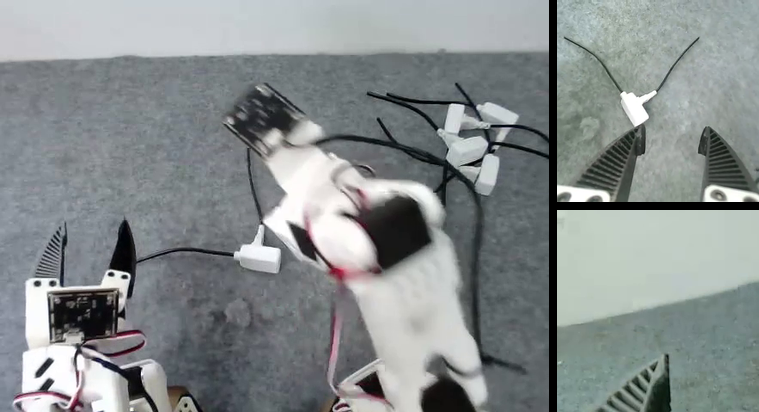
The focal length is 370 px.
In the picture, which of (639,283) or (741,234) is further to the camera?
(639,283)

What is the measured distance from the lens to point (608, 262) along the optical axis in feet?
1.967

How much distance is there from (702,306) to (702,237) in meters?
0.106

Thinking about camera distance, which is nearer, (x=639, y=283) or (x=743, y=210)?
(x=743, y=210)

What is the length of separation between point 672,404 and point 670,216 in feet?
0.860

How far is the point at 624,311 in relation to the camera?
0.646m

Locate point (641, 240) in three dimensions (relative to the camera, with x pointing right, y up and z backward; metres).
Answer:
(-0.024, 0.106, -0.560)

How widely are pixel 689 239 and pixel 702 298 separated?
0.331 ft

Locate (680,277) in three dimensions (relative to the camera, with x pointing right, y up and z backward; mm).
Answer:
(36, 53, -577)

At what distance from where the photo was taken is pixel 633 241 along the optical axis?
565mm

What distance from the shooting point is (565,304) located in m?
0.672

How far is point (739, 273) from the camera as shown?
54.4cm

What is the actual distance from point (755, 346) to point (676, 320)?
15.7 centimetres

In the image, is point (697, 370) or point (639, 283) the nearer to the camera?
point (697, 370)

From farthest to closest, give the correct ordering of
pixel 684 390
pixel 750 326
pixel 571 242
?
pixel 571 242
pixel 750 326
pixel 684 390

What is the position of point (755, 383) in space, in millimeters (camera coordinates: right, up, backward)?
(104, -78, -390)

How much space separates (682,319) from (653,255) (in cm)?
10.7

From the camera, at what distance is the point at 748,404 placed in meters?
0.370

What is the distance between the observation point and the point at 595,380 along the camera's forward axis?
0.523 meters

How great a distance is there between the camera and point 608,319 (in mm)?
659

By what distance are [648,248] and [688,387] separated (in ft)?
0.766

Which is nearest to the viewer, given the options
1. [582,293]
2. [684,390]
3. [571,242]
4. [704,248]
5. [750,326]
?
[684,390]

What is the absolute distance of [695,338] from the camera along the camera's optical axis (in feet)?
1.652
